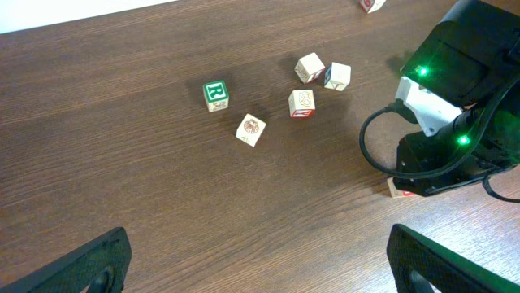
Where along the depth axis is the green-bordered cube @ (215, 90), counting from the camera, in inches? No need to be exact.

About 14 in

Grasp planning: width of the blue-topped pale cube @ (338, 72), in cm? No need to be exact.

About 4 cm

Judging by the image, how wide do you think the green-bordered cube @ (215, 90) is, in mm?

About 32 mm

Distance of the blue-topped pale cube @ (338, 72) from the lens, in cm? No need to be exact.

About 41 cm

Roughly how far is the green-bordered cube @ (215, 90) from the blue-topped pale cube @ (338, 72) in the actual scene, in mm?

About 190 mm

